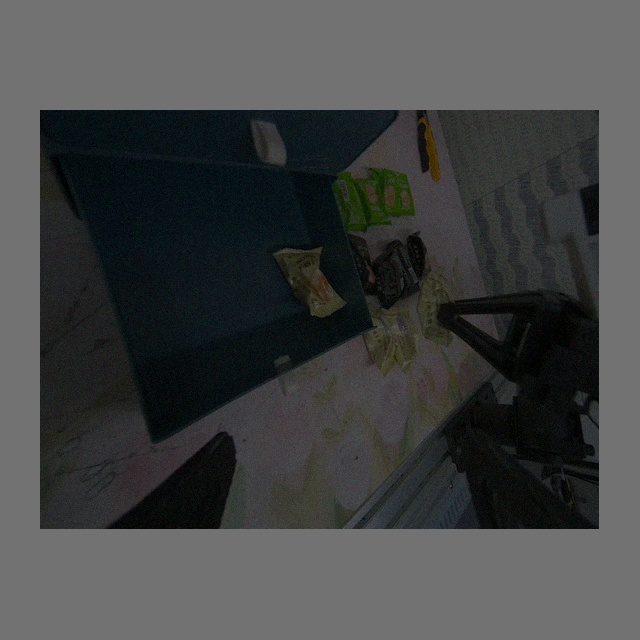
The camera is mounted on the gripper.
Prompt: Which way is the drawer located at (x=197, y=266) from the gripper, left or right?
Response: Left.

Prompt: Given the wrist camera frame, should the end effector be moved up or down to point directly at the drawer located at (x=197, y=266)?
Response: Up.

